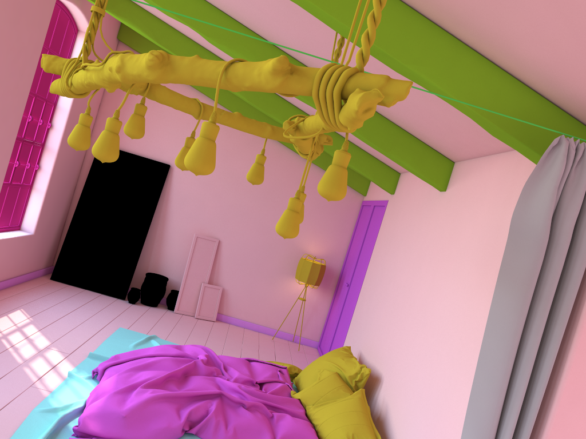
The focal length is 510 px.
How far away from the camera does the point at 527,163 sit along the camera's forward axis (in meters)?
3.35

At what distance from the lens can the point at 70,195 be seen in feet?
26.1

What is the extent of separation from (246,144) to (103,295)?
3.23m

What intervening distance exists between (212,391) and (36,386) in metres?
1.56

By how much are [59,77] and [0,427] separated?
4.90 m

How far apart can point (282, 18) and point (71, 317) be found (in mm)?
4538

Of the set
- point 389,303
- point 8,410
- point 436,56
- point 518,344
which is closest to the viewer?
point 518,344

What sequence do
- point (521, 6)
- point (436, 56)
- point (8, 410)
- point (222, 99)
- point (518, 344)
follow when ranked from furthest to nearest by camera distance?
point (222, 99)
point (8, 410)
point (436, 56)
point (518, 344)
point (521, 6)

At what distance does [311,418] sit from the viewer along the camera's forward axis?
4.48 m

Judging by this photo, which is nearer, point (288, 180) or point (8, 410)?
point (8, 410)

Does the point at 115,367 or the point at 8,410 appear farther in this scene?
the point at 115,367

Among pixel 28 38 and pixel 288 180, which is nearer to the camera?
pixel 28 38

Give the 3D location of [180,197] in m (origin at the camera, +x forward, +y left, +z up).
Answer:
(8.20, 1.82, 0.45)

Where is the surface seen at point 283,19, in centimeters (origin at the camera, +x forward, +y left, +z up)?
(382, 7, 155)

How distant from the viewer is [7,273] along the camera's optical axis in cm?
660

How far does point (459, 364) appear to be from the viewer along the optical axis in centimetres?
345

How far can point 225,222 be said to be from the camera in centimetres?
826

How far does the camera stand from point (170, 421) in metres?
3.76

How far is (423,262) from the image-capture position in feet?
15.5

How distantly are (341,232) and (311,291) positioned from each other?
3.60 ft

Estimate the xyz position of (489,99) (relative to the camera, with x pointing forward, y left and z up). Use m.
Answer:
(2.65, -1.02, 0.66)

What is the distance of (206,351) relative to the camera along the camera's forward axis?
521 cm

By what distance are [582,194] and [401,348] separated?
8.46 ft
